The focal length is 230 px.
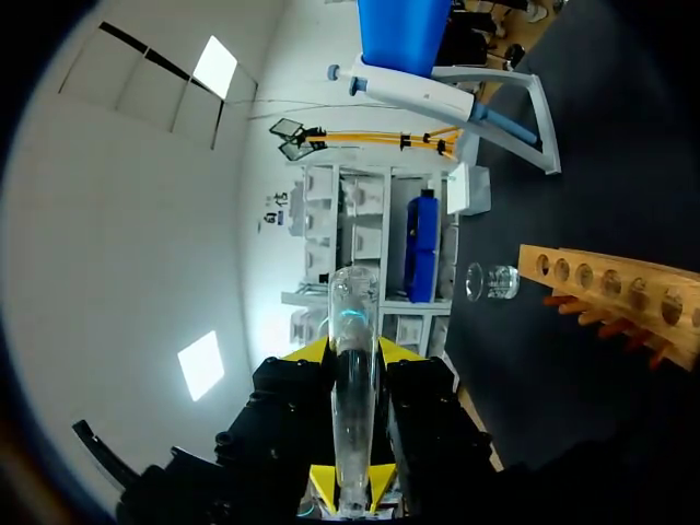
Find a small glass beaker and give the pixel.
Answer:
(492, 281)

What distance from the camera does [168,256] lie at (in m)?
1.462

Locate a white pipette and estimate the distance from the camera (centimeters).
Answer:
[406, 94], 17.3 centimeters

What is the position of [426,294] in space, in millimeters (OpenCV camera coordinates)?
(577, 316, 1797)

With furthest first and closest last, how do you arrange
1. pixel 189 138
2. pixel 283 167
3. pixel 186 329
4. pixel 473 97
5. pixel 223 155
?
pixel 283 167 > pixel 223 155 > pixel 186 329 > pixel 189 138 > pixel 473 97

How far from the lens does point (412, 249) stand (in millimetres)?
2113

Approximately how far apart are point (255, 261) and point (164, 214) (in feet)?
4.193

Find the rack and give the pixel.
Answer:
(614, 290)

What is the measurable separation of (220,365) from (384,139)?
280.5 centimetres

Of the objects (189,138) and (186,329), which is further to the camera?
(186,329)

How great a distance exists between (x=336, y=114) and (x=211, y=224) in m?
1.776

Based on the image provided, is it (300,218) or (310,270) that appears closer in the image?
(310,270)

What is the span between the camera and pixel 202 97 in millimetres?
1443

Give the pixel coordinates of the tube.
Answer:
(352, 372)

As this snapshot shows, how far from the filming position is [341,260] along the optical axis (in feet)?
7.555

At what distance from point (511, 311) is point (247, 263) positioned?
105.75 inches

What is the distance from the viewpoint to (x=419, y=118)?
2123 millimetres

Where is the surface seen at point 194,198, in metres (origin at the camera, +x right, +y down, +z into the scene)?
(-1.477, -0.526, 1.704)

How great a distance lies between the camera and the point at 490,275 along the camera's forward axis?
32.3 cm

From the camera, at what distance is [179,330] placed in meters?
1.558

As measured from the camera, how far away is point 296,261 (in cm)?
248.1
